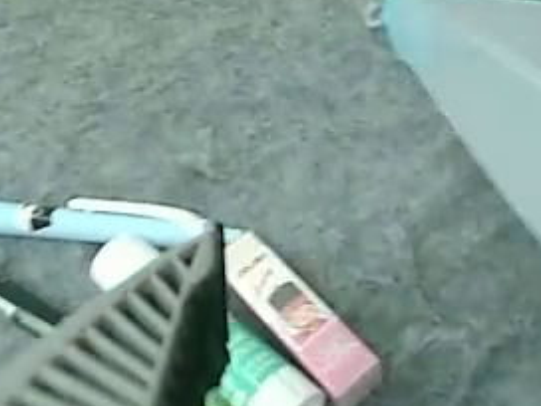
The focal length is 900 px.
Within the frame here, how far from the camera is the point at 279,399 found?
0.786 feet

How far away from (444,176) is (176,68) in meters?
0.105

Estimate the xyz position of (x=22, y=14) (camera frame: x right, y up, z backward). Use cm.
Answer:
(-9.6, 7.3, -34.7)

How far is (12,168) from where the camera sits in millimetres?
311

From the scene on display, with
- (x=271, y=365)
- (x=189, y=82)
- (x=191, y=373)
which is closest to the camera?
(x=191, y=373)

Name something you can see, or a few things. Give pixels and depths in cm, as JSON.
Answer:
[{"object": "blue pen", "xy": [22, 211], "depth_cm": 29.3}]

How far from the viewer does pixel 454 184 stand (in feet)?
0.899

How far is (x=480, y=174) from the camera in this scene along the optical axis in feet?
0.899

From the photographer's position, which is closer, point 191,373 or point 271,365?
point 191,373

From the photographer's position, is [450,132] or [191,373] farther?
[450,132]

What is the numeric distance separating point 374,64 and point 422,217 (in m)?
0.061

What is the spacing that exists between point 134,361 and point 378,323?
0.164 metres

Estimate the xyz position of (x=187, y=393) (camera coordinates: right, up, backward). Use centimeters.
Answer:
(-0.9, -2.2, -10.7)

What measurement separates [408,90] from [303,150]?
0.134 feet

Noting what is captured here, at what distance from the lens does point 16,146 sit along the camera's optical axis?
0.316 metres

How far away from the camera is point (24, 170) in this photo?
0.310 metres

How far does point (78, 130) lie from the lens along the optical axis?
0.313 meters

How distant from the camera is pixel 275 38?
31.6 cm
